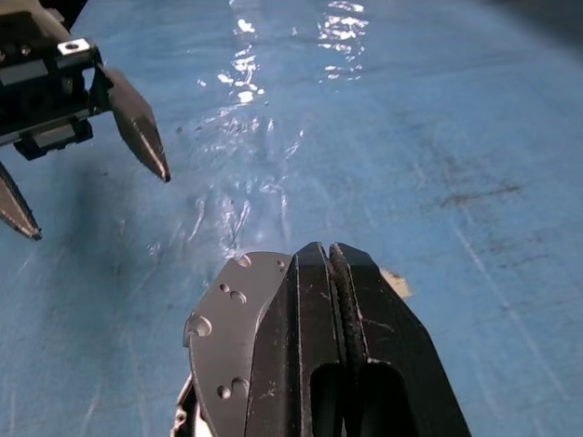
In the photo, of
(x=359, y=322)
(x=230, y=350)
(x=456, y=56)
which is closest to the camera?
(x=359, y=322)

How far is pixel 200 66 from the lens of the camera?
40.6cm

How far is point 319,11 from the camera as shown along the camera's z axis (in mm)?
497

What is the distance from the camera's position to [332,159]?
284 mm

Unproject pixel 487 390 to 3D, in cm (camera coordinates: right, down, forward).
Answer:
(8.8, 7.8, 16.7)

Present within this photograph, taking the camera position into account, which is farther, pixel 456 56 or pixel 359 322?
pixel 456 56

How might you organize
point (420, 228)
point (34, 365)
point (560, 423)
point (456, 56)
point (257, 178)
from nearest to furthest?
point (560, 423), point (34, 365), point (420, 228), point (257, 178), point (456, 56)

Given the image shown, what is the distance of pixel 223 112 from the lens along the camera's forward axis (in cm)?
33.7

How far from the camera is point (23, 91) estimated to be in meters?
0.169

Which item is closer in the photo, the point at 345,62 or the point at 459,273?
the point at 459,273

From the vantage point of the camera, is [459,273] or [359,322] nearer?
[359,322]

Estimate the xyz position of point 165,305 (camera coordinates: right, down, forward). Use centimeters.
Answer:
(-7.1, 4.9, 20.6)

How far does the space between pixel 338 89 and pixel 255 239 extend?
19.6 cm

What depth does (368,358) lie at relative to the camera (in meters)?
0.061

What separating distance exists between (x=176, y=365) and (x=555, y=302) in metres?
0.197

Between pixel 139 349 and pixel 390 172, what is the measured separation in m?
0.200

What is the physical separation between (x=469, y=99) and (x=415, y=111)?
54mm

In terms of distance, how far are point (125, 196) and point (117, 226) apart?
0.096 ft

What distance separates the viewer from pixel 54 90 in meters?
0.178

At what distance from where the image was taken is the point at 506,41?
0.410 meters

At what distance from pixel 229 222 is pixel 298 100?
0.157 m

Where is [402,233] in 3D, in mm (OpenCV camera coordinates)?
(69, 10, 231)

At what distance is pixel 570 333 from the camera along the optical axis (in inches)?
7.12
